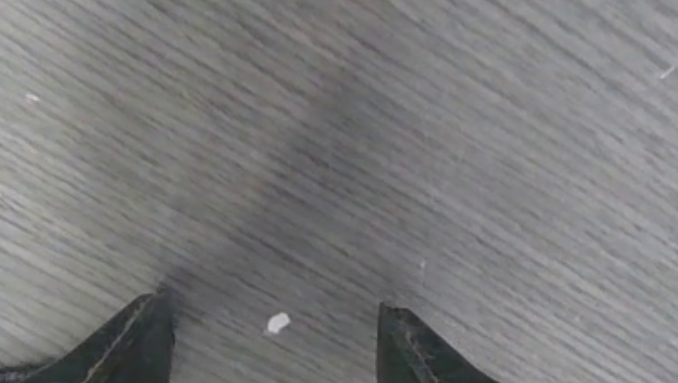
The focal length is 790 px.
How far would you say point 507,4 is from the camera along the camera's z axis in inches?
5.41

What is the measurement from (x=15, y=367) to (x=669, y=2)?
138 millimetres

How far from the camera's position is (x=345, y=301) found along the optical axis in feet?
0.500

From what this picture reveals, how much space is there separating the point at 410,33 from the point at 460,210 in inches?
1.35

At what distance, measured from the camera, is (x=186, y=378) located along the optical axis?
154 mm

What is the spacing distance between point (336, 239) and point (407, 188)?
0.053ft

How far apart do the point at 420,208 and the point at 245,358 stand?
0.045 m

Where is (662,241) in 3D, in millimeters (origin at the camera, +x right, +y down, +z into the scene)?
(62, 10, 155)

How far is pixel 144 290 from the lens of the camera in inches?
5.80

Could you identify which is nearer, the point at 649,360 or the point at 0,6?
the point at 0,6

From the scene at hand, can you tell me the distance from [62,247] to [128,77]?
0.035 metres

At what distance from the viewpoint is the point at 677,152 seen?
5.88 inches

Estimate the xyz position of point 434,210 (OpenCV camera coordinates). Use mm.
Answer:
(17, 4, 148)

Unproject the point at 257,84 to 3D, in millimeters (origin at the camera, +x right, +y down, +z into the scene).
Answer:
(-14, -18, 137)

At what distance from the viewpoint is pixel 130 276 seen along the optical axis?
14.6 cm

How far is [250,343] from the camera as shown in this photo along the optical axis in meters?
0.153

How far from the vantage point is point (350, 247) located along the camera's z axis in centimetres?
14.9

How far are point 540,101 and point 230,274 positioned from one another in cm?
6.5

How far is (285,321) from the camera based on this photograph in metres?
0.153

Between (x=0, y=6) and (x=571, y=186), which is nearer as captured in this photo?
(x=0, y=6)
